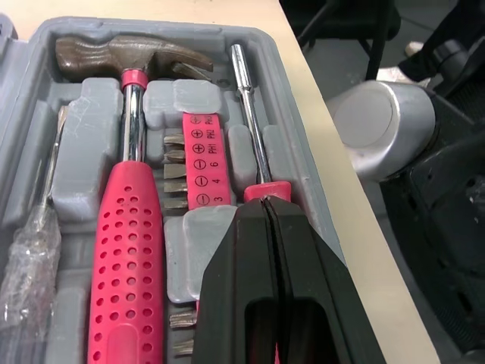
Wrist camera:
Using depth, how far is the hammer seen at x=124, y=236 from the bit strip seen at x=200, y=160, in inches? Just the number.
1.6

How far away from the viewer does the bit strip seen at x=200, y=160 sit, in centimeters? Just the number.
12.1

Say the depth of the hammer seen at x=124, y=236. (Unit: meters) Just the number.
0.099

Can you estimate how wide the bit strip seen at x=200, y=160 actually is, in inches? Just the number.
0.7

